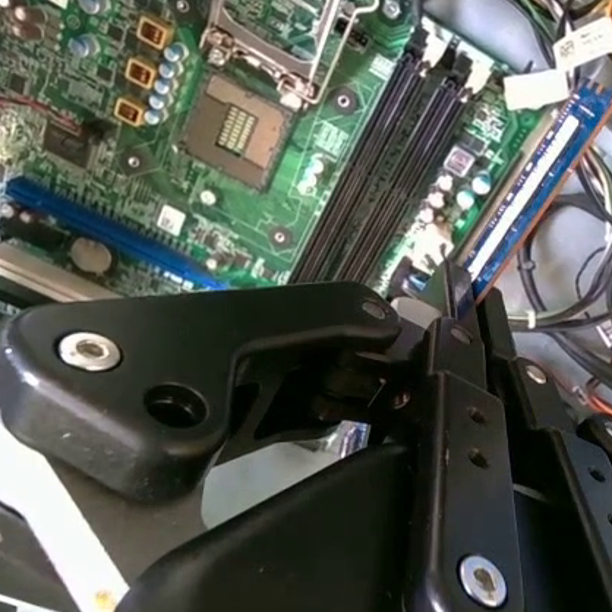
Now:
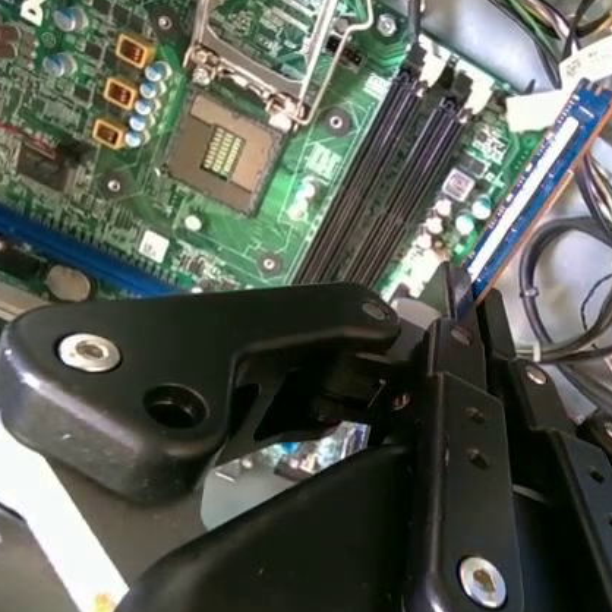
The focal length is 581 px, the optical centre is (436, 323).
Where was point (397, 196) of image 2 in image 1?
[401, 173]
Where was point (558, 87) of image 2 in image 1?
[553, 66]
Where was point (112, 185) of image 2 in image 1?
[131, 161]
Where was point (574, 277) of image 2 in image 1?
[570, 253]
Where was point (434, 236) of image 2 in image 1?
[436, 210]
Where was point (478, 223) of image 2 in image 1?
[478, 198]
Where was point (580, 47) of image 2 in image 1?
[574, 29]
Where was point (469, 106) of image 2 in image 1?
[469, 85]
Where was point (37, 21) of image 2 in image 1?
[63, 4]
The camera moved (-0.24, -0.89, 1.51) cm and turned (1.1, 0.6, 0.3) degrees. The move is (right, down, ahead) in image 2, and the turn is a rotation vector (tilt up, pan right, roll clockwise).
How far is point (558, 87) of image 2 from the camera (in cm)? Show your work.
Same point in image 1: (553, 66)
Lens distortion: small
Without the rotation = (553, 66) rotated by (-1.1, -0.6, -0.3) degrees = (544, 79)
Disparity in x = 544 - 558 = -14 px
Pixels from centre = 544 - 436 = 108 px
Depth = (focal length * move right - pixels from centre * move ahead) / disparity = (581 * (-0.24) - 108 * 1.51) / (-14) = (-139.44 - 163.08) / (-14) = -302.52 / (-14) = 21.6 cm
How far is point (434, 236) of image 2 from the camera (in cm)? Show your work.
Same point in image 1: (436, 210)
Lens distortion: small
Without the rotation = (436, 210) rotated by (-1.1, -0.6, -0.3) degrees = (429, 222)
Disparity in y = 222 - 236 = -14 px
Pixels from centre = 222 - 323 = -101 px
Depth = (focal length * move down - pixels from centre * move ahead) / disparity = (581 * (-0.89) - (-101) * 1.51) / (-14) = (-517.09 - (-152.51)) / (-14) = -364.58 / (-14) = 26.0 cm
